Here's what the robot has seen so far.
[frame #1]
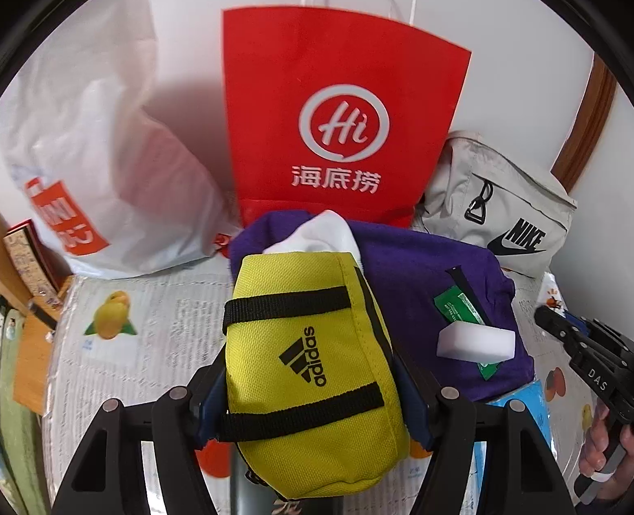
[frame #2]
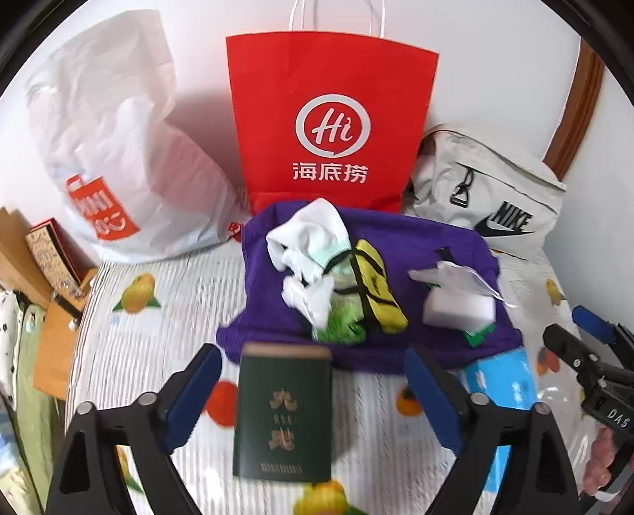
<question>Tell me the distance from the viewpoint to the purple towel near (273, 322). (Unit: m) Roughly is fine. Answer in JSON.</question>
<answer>{"result_m": 0.26}</answer>
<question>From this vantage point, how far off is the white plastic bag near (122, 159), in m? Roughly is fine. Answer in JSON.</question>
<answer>{"result_m": 0.17}</answer>
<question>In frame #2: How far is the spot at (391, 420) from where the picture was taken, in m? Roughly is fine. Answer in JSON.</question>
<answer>{"result_m": 0.21}</answer>
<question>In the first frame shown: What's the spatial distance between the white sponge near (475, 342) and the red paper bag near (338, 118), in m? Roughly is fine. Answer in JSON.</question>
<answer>{"result_m": 0.25}</answer>
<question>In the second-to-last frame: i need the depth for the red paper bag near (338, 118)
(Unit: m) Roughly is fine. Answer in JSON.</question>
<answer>{"result_m": 0.21}</answer>
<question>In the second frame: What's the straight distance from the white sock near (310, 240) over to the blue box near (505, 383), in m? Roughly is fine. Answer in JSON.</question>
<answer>{"result_m": 0.27}</answer>
